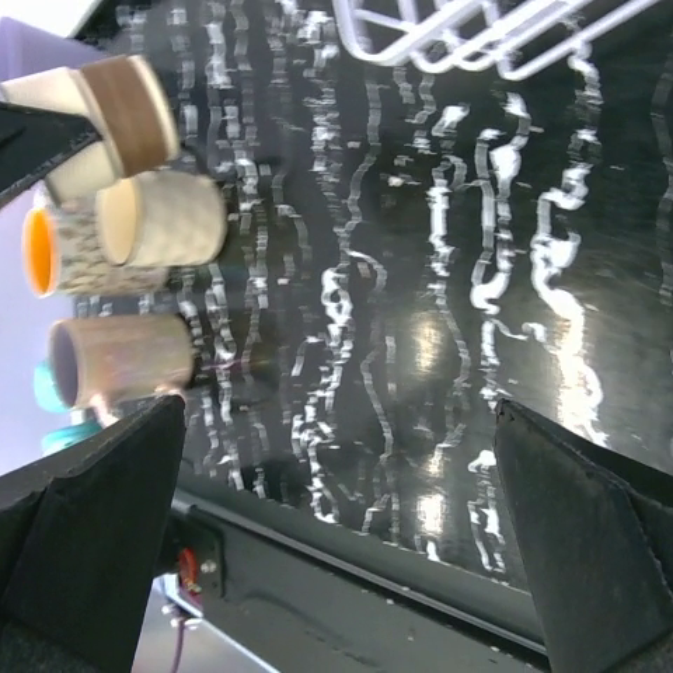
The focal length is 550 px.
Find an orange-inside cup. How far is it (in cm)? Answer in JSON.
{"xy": [38, 251], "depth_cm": 54.4}
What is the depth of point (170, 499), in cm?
13.7
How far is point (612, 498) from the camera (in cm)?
8.5
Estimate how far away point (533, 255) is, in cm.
30.4
